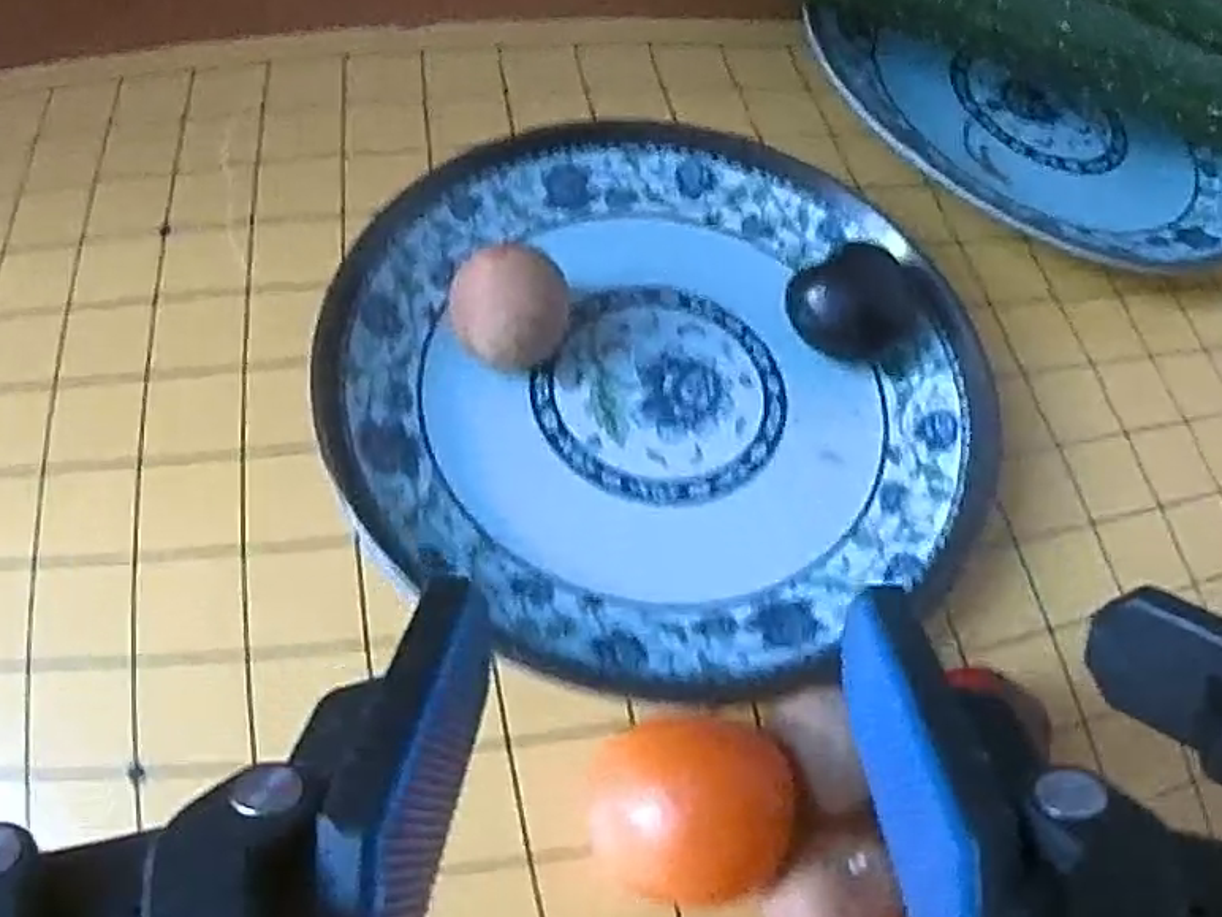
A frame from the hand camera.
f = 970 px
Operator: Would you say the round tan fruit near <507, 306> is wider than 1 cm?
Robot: Yes.
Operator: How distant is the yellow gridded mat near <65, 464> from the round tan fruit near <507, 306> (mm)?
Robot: About 104 mm apart.
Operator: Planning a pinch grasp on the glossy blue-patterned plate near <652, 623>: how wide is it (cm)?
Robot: Just about 14.7 cm.
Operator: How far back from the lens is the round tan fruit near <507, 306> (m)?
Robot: Somewhere near 0.195 m.
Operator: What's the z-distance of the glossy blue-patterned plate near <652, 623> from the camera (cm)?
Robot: That's 17.8 cm.
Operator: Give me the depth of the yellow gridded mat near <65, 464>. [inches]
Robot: Somewhere near 7.1 in.
